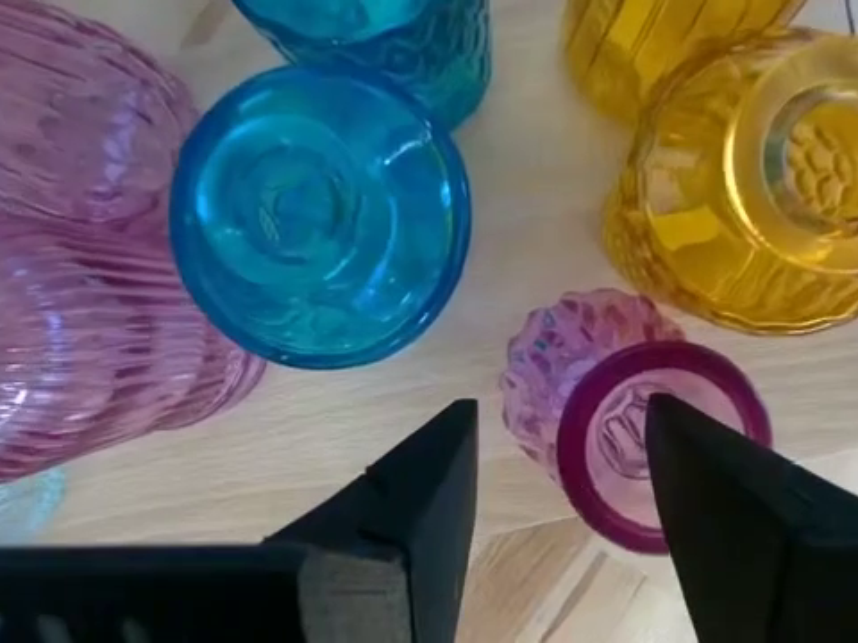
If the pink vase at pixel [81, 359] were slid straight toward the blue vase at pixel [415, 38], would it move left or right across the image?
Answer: right
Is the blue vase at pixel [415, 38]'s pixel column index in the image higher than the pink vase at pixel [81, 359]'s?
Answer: yes
